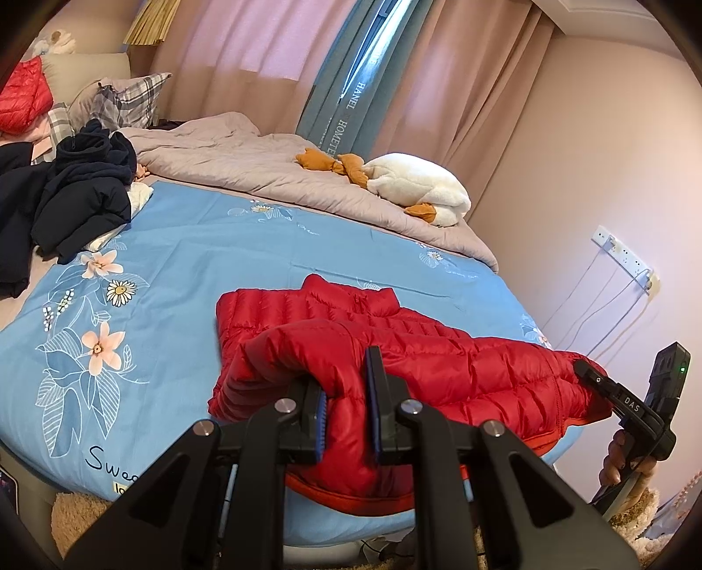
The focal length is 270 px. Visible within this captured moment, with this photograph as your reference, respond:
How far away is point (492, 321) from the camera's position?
0.692 metres

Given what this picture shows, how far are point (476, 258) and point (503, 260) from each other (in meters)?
0.538

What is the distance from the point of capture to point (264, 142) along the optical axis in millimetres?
1141

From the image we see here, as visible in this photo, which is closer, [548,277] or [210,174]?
[210,174]

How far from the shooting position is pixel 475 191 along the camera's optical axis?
1.658m

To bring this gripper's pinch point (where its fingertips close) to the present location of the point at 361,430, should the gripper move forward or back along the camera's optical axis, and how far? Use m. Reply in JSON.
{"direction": "back", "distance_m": 0.049}

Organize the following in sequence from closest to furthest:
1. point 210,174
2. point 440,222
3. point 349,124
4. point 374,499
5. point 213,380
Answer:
point 374,499
point 213,380
point 210,174
point 440,222
point 349,124

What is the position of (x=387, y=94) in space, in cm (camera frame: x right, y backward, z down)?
(19.4, -120.5, -107.2)

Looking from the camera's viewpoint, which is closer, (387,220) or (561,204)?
(387,220)

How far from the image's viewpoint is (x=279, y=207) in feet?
2.505

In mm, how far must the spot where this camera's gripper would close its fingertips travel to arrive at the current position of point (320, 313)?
274

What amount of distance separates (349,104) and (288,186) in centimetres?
85.8

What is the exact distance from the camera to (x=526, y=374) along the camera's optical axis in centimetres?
14.6

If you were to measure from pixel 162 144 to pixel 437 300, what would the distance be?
101.1 cm

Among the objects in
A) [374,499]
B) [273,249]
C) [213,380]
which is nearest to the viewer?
[374,499]

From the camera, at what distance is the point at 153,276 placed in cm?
37.6

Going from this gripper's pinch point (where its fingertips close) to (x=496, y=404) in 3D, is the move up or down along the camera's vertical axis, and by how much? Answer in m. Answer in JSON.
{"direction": "down", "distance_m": 0.031}

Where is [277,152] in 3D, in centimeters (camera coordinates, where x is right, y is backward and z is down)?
(-33.7, -107.5, -61.0)

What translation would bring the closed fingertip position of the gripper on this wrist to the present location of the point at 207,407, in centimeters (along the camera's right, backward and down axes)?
(-17.2, -13.3, 10.7)

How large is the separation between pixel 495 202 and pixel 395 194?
0.983 meters

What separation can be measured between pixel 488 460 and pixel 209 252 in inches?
21.76

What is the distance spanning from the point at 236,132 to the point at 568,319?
1812 millimetres

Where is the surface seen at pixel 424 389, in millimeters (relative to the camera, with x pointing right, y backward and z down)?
(35, -120, 49)

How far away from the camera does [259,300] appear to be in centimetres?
34.8

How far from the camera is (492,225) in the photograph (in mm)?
1565

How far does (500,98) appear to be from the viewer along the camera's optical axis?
1251 millimetres

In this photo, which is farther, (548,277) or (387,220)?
(548,277)
